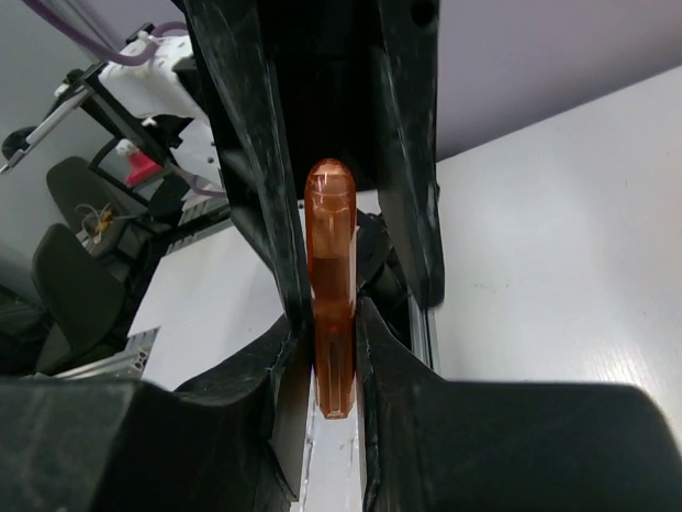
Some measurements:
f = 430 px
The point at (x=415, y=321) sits 51.6 cm from the camera.
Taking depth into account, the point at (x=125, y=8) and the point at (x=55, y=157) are 222.5 cm apart.
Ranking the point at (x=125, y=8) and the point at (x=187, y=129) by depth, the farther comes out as the point at (x=125, y=8).
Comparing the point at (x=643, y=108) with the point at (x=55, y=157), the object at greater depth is the point at (x=55, y=157).
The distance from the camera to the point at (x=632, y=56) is 59.6 cm.
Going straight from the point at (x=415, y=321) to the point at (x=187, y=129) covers 33.6 cm.
